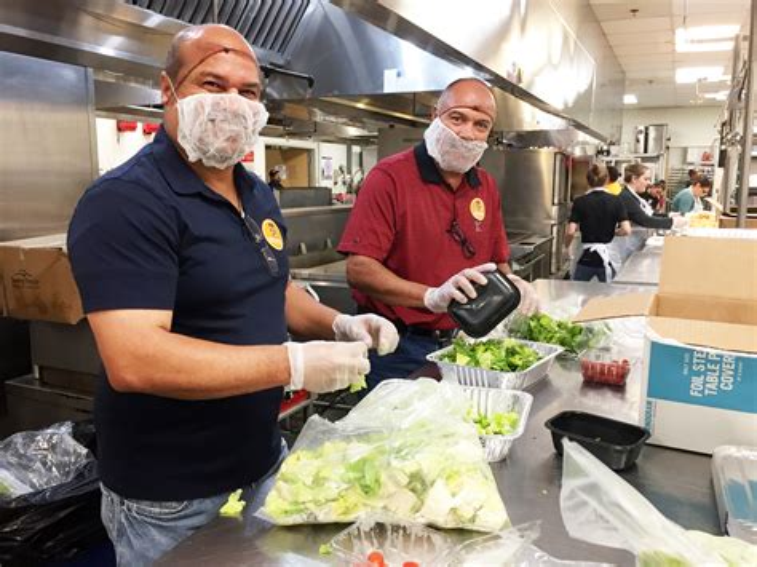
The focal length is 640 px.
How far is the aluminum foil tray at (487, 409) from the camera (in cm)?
138.4
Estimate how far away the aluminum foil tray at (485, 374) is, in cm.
154.5
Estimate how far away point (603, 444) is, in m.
1.263
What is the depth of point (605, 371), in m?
1.748
